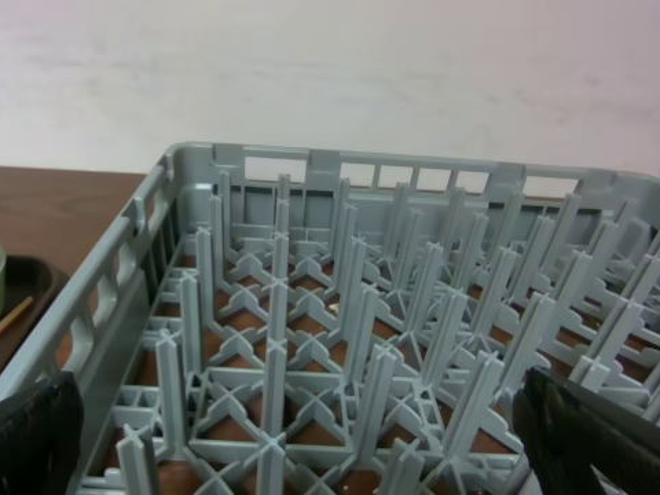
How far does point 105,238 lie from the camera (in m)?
0.261

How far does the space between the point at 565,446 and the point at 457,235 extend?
408 mm

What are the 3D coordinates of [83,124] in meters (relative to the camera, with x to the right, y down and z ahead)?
(-0.325, -0.162, 0.558)

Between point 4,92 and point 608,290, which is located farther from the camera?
point 4,92

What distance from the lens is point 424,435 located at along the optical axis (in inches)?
10.68

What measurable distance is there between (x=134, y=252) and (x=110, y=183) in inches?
12.34

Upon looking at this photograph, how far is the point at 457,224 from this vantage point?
18.29 inches

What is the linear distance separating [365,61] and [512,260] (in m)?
0.331

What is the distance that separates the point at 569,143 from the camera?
617 mm

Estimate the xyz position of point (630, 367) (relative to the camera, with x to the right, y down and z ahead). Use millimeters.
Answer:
(231, 93, 364)

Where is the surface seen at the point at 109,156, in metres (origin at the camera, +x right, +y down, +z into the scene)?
(-0.301, -0.125, 0.582)

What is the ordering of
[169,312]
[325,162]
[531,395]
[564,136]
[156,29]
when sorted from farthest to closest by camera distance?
[564,136]
[156,29]
[325,162]
[169,312]
[531,395]

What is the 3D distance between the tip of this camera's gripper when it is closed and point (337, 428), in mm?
193

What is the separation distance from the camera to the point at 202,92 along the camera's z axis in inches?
21.76

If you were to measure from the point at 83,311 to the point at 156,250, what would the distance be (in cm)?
13.4

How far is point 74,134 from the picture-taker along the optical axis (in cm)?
56.3

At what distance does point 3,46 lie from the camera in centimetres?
50.3

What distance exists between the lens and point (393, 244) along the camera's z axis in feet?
1.492

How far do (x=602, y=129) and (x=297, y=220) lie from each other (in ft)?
1.425

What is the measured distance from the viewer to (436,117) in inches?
23.17

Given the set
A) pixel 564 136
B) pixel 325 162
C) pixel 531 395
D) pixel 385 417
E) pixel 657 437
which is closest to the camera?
pixel 657 437

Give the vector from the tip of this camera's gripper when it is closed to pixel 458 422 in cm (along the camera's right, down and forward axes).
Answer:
(7.9, 6.2, 15.8)

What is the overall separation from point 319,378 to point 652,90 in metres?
0.578

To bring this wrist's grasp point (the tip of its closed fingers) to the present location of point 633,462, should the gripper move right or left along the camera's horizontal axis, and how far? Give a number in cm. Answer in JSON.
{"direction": "right", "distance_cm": 5.1}

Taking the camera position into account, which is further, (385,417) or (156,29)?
(156,29)

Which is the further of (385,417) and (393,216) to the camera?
(393,216)

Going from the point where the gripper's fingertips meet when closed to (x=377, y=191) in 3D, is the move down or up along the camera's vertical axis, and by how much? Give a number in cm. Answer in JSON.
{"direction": "up", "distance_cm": 9.1}
